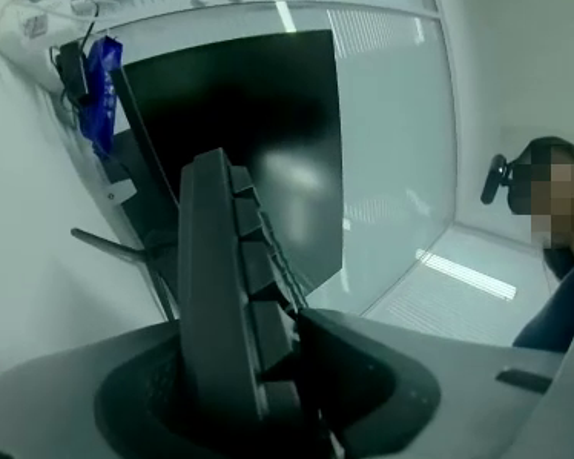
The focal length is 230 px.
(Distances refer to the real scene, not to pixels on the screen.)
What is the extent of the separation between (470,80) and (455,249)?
103.6 cm

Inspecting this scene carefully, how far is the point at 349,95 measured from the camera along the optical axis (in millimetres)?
657

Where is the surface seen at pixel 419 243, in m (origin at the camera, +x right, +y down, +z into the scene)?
(0.746, 0.091, 1.234)

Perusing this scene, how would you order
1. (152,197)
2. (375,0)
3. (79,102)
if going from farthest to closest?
(375,0) > (152,197) > (79,102)

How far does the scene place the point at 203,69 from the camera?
9.33 inches

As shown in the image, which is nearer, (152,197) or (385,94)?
(152,197)

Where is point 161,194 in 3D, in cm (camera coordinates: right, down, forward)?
(-16.7, -4.5, 28.1)

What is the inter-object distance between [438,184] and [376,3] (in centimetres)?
96.1

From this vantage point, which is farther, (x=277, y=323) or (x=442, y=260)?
(x=442, y=260)

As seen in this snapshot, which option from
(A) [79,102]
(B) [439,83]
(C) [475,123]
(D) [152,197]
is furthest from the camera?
(C) [475,123]

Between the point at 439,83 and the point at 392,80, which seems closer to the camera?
the point at 392,80

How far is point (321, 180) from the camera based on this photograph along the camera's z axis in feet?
1.538

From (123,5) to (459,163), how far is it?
172.6 cm

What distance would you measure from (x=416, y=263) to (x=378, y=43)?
44.89 inches

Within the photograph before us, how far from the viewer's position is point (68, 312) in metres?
0.132

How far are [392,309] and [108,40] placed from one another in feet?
4.451

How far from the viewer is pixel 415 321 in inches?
39.67

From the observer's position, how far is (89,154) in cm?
32.4

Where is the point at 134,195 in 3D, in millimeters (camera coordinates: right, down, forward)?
(-298, -60, 394)

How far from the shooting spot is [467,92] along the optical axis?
1063 mm

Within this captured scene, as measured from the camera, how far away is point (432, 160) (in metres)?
1.064

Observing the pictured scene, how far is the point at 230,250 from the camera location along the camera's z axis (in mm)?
95

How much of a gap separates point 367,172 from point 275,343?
2.693 feet
